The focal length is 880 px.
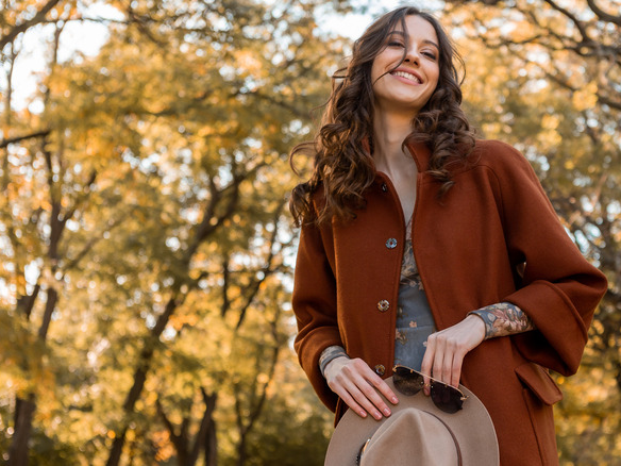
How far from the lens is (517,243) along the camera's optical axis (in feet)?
7.42

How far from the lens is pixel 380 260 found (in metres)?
2.37

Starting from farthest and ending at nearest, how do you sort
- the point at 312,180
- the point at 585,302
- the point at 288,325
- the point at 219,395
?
1. the point at 288,325
2. the point at 219,395
3. the point at 312,180
4. the point at 585,302

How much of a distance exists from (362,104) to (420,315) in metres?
0.75

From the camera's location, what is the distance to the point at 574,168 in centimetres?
1189

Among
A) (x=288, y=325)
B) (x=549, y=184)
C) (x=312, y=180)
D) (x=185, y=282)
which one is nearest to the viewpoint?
(x=312, y=180)

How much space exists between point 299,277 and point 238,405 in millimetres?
20724

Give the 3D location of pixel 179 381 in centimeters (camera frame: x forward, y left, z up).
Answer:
(1487, 219, -248)

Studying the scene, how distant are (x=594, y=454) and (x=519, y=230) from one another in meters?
26.1

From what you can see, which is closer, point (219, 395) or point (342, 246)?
point (342, 246)

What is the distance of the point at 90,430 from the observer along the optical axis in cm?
1469

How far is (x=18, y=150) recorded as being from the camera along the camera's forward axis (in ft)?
50.2

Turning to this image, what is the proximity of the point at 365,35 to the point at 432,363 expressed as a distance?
1124 millimetres

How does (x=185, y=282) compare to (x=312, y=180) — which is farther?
(x=185, y=282)

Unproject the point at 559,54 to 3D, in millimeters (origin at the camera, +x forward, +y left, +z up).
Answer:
(14870, -4228, 3021)

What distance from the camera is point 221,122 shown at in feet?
40.5

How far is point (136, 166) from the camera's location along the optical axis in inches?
588

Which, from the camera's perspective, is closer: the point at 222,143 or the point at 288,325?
the point at 222,143

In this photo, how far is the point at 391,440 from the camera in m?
1.91

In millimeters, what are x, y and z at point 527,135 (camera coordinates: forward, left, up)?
(13120, -3249, 1454)

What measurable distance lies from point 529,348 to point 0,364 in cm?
840

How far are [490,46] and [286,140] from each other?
4285 millimetres

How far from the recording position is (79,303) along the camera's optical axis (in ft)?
50.1
